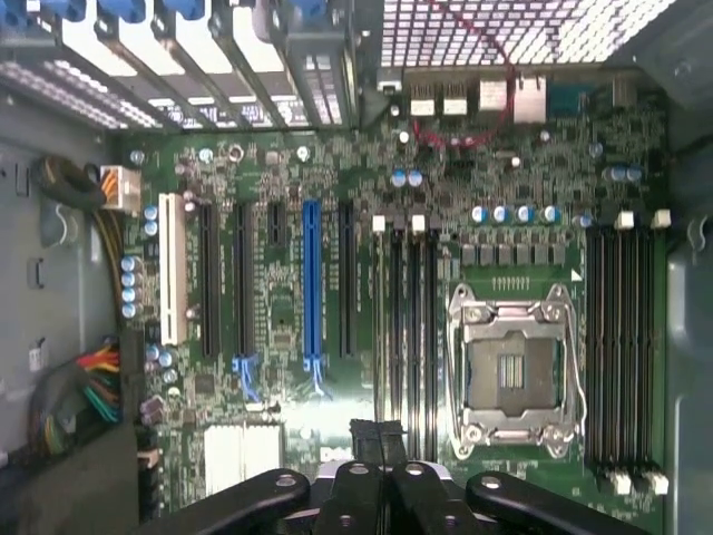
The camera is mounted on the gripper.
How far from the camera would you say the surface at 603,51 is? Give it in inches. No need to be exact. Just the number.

8

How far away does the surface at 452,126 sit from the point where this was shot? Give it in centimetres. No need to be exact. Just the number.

26

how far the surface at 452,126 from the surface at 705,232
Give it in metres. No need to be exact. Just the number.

0.15

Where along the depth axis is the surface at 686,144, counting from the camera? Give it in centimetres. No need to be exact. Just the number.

24

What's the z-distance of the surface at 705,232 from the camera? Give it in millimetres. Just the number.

228

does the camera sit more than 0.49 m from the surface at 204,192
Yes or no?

no

